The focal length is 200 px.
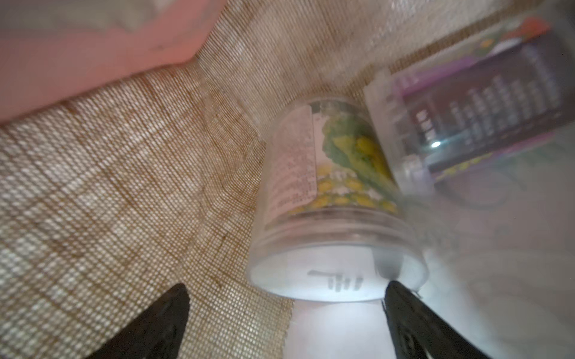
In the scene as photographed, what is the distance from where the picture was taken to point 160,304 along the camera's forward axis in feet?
0.255

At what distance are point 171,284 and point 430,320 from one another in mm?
131

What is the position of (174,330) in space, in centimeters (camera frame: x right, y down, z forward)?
(-4.7, 6.0, 8.4)

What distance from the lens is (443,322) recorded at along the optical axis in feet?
0.225

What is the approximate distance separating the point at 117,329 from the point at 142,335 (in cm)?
5.4

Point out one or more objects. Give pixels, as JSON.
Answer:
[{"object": "purple label", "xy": [485, 124]}]

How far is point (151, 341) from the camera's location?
70mm

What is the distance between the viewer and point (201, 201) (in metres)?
0.144

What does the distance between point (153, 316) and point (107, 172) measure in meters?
0.069

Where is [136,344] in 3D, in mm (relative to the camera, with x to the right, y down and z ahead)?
(-48, 49, 64)

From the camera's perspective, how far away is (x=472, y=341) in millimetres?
129

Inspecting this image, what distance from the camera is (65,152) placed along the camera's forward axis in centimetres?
8.8

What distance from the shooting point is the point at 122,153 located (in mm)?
104

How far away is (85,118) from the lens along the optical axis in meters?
0.094
